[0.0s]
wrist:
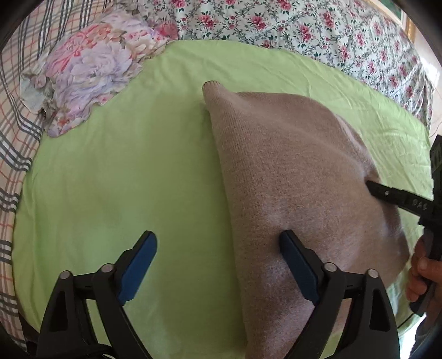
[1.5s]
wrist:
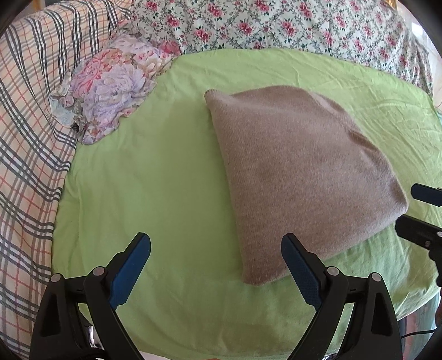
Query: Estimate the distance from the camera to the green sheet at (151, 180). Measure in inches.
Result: Roughly 9.2 in.
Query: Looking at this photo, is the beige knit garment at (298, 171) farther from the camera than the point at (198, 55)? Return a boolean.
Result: False
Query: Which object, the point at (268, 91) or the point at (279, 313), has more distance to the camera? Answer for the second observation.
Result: The point at (268, 91).
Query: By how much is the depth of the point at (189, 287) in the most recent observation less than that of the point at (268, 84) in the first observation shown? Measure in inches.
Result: 5.8 in.
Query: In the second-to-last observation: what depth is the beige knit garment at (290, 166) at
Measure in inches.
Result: Roughly 4.7 in.
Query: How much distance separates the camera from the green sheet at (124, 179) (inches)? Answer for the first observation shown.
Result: Roughly 6.5 in.
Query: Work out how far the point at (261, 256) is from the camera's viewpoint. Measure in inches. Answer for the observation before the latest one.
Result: Roughly 3.7 in.
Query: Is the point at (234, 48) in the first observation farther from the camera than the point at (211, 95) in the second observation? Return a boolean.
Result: True
